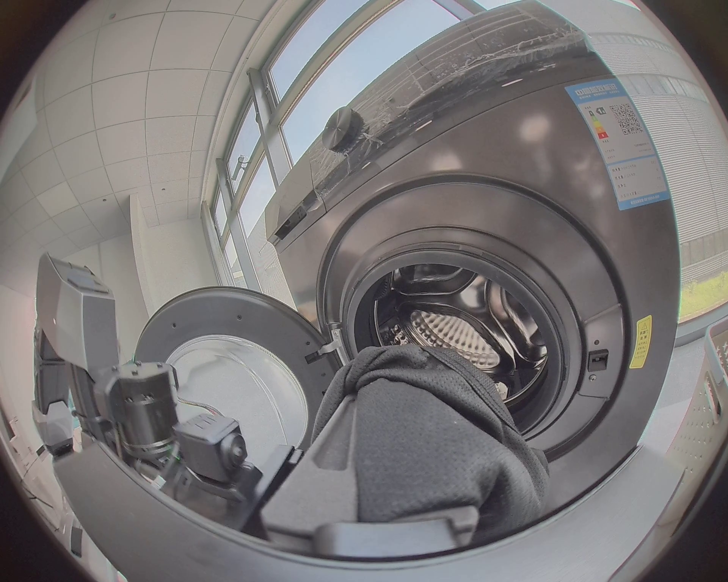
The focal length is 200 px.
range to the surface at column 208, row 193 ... 2.70 m
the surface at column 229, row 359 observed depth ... 0.29 m
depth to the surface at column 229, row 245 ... 2.90 m
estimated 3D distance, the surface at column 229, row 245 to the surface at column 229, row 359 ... 3.45 m
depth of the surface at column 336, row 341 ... 0.36 m
